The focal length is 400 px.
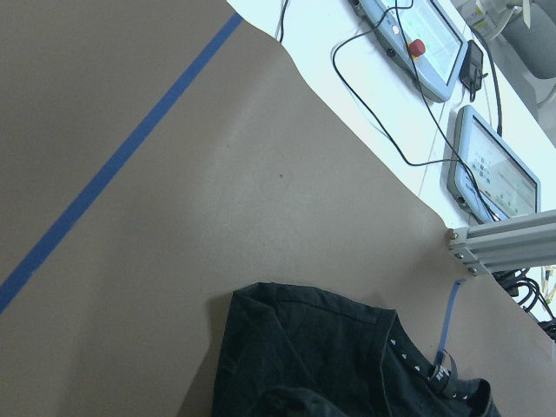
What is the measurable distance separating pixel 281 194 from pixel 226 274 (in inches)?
3.85

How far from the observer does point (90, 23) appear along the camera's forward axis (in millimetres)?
312

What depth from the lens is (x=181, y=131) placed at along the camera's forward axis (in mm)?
336

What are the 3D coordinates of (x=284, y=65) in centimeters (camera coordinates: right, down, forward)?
(0.6, -15.2, 42.4)

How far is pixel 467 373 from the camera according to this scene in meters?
0.490

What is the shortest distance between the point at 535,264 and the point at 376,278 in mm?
202

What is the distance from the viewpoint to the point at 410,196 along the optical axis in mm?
502

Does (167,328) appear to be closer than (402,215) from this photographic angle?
Yes

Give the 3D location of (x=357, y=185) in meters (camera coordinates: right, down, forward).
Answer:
(0.088, -0.028, 0.450)

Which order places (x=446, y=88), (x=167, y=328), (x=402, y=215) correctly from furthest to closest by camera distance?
(x=446, y=88) > (x=402, y=215) > (x=167, y=328)

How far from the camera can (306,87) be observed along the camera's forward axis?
1.434 ft

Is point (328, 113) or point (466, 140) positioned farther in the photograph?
point (466, 140)

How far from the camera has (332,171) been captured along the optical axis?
16.97 inches

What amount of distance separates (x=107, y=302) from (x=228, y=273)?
0.097 m

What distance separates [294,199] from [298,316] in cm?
11.0

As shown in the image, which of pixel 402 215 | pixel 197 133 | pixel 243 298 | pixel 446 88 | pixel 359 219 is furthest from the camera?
pixel 446 88

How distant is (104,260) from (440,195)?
62.4cm

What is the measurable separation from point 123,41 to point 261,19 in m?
0.302

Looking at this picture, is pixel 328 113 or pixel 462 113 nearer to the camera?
pixel 328 113

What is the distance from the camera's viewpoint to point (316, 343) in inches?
14.25

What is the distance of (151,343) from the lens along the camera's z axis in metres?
0.284

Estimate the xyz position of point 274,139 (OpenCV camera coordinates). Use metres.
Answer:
(-0.003, -0.070, 0.394)

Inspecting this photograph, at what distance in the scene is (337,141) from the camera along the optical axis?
1.469 ft
